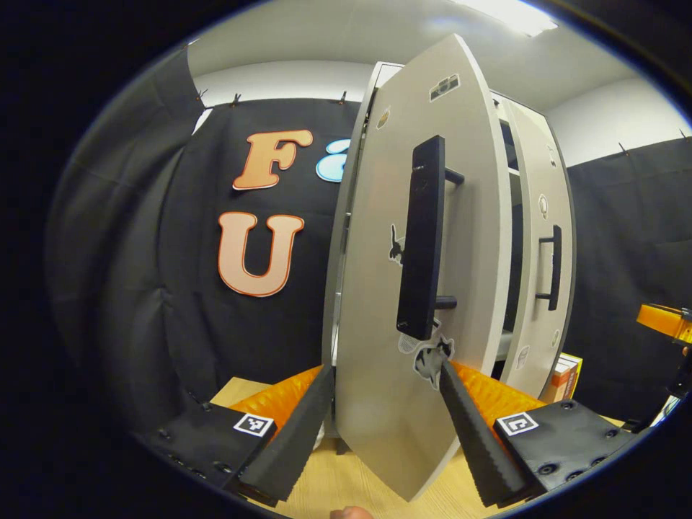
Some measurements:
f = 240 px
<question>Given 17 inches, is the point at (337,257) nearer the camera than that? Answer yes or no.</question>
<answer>Yes.</answer>
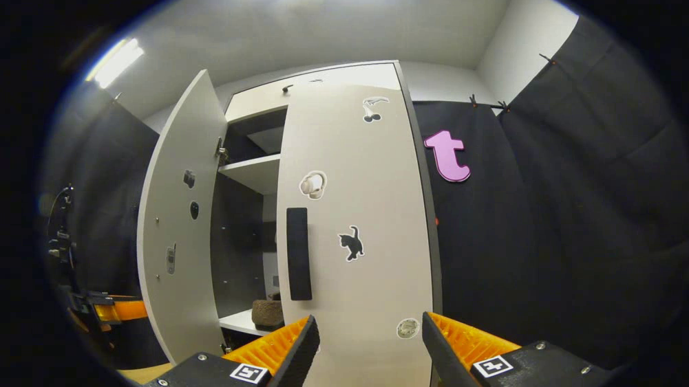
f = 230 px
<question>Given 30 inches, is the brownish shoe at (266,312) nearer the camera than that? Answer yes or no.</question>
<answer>Yes.</answer>
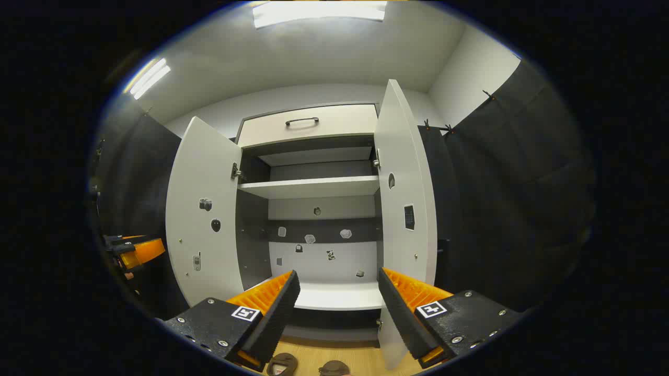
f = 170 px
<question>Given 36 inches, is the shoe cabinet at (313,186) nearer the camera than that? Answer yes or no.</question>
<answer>Yes.</answer>
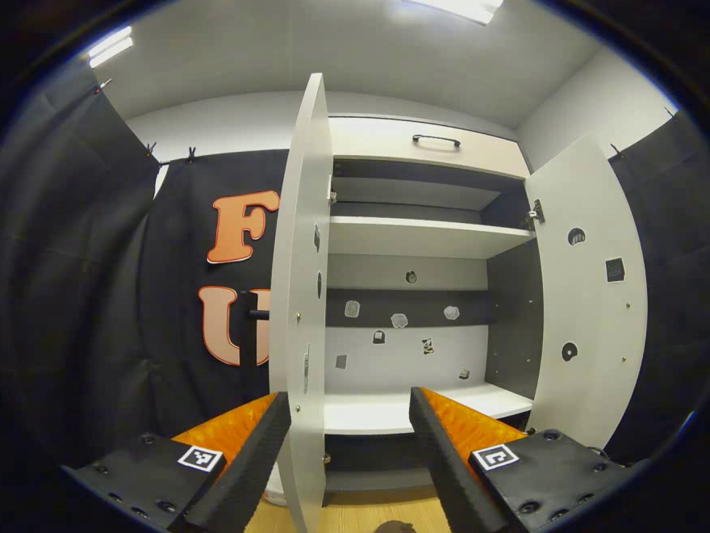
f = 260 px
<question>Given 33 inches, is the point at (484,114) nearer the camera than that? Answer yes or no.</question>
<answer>No.</answer>
